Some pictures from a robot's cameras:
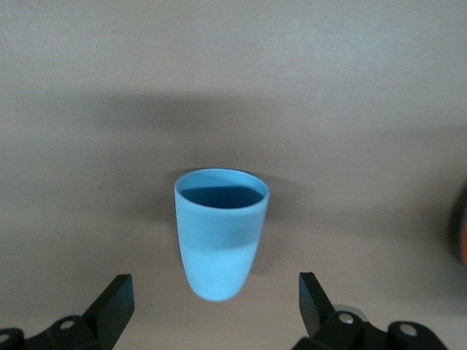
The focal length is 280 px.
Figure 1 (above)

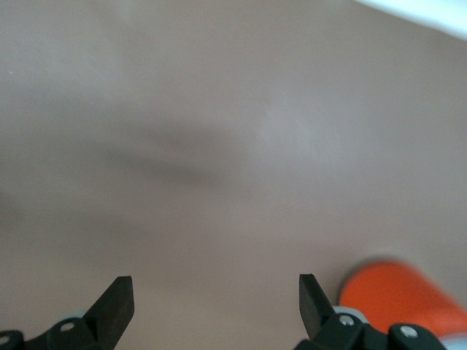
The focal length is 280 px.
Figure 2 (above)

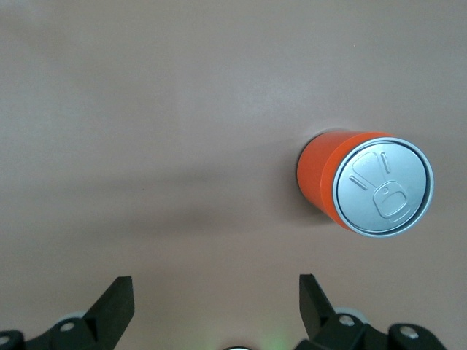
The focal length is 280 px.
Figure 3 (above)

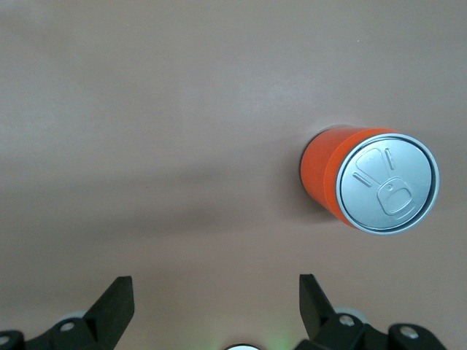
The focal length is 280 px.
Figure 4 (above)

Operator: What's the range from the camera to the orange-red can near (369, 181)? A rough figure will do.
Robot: Roughly 45 centimeters.
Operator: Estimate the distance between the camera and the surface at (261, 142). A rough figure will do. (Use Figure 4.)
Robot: 62 centimeters, roughly.
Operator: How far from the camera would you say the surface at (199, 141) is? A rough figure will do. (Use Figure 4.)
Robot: About 62 centimeters.
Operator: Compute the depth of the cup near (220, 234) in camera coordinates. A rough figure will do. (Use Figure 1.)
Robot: The depth is 22 centimeters.
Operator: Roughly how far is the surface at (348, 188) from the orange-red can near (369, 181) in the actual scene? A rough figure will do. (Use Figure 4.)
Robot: My estimate is 4 centimeters.
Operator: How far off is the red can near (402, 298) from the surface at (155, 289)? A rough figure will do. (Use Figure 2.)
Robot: It's about 44 centimeters.
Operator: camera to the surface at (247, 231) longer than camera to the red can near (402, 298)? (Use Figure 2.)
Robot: Yes.
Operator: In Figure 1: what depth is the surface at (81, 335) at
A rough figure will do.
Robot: The depth is 10 centimeters.
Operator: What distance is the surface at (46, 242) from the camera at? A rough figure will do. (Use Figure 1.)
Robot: It's 31 centimeters away.
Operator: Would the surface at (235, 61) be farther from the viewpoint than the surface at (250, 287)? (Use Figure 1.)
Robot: No.
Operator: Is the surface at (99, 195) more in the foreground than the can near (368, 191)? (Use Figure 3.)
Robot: No.
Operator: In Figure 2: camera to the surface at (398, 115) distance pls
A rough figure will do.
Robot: That's 50 centimeters.
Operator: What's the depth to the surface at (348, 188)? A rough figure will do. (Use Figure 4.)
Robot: Estimated at 45 centimeters.
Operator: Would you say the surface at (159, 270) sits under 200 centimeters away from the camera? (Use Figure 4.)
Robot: Yes.
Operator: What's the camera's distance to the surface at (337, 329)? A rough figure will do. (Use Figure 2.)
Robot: Somewhere near 10 centimeters.
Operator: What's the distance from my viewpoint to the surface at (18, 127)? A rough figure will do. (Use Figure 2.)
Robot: The surface at (18, 127) sits about 51 centimeters away.
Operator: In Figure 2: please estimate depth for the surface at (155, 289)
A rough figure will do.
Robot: Maybe 56 centimeters.
